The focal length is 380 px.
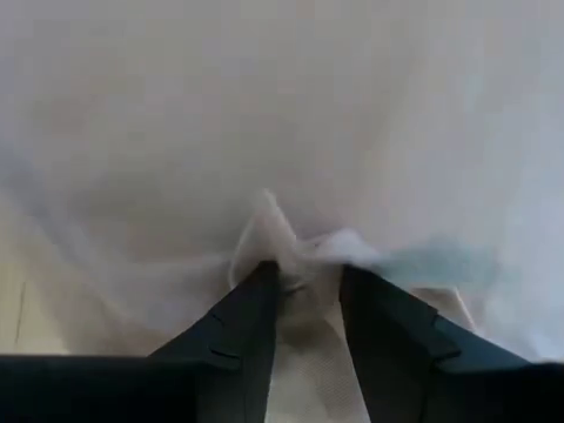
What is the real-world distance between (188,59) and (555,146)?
0.11 meters

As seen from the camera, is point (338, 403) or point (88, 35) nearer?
point (88, 35)

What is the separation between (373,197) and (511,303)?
64 mm

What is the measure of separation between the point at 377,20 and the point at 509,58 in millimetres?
40

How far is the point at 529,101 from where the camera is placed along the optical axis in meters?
0.11

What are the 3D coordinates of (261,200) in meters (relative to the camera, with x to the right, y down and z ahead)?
(-0.006, -0.003, 0.108)

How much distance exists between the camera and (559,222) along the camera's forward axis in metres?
0.12

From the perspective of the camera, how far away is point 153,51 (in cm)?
9.5

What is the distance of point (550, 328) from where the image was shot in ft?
0.45

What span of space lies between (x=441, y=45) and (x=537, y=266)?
7.9 cm

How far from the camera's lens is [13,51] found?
9.0cm

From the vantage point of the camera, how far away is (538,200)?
0.399 feet

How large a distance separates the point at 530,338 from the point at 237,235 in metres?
0.11

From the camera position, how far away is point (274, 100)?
0.10 metres

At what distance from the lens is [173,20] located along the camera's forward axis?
0.09 m

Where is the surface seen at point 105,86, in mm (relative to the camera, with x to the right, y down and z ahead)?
(-45, -32, 95)

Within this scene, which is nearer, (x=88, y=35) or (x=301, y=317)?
(x=88, y=35)

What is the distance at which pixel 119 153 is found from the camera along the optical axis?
9.9 cm

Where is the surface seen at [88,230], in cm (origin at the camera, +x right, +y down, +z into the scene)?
(-5.4, 0.5, 10.3)
